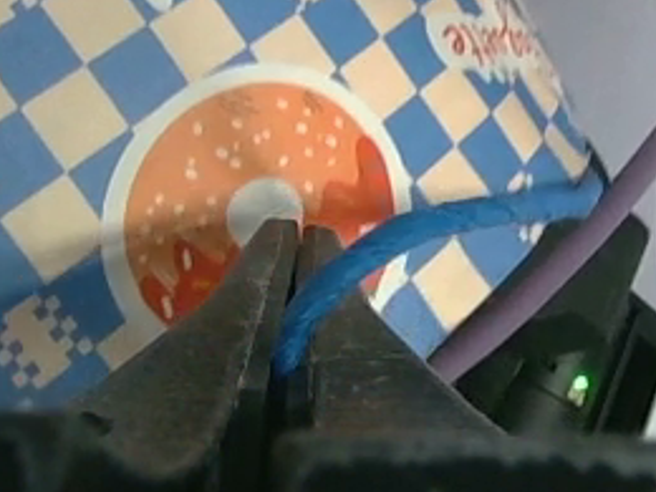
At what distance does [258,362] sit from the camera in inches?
3.74

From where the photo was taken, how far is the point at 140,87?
0.190 m

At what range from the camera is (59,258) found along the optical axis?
0.606ft

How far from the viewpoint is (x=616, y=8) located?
2.839ft

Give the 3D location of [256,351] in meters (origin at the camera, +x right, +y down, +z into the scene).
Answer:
(-0.007, 0.010, 0.097)

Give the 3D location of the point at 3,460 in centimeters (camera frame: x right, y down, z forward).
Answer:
(-1.2, 0.8, 3.7)

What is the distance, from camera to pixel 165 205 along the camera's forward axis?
0.631 ft

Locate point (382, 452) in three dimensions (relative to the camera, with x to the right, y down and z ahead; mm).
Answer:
(2, 7, 36)

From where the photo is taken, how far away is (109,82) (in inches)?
7.39

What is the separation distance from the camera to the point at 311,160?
8.09 inches

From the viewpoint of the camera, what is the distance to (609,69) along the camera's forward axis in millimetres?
881

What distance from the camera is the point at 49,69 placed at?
18.3 cm
